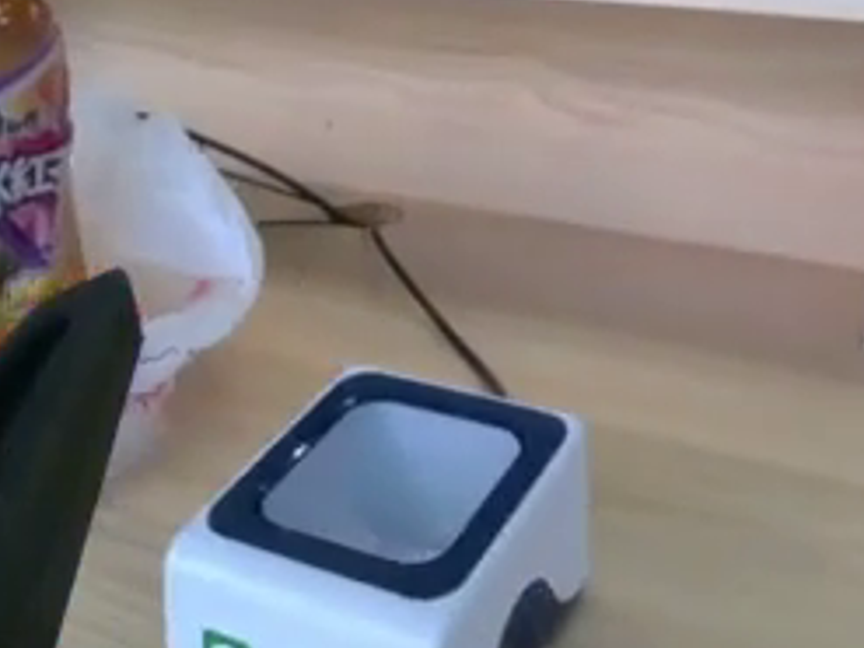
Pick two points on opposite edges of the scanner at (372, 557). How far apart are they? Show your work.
Physical span ≈ 11.2 cm
Endpoints: (217, 495), (552, 629)
Span in pixels = √((552 - 217)² + (629 - 495)²) = 361 px
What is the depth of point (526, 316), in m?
0.606
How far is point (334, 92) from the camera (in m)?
0.757
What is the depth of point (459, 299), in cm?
63.0
